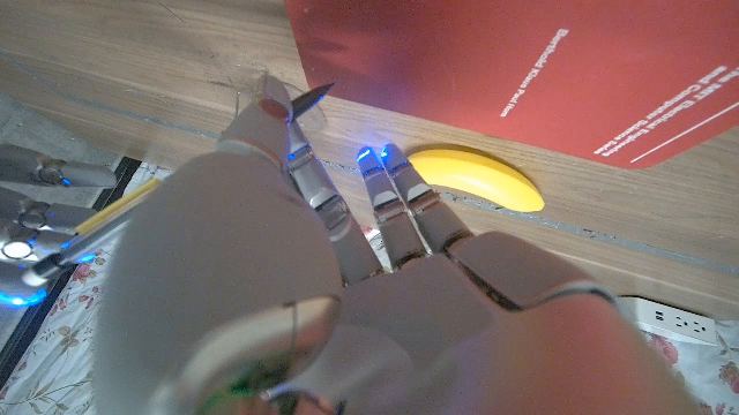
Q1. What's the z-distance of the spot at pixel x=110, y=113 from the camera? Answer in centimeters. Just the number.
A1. 45.0

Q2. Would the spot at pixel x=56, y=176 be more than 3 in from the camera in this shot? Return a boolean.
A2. True

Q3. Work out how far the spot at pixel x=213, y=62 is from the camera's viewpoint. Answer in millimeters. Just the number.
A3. 254

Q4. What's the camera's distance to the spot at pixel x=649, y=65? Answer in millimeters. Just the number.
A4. 115

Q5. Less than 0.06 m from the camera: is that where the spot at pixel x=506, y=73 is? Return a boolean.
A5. False

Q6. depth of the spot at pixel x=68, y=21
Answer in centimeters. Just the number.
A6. 26.3

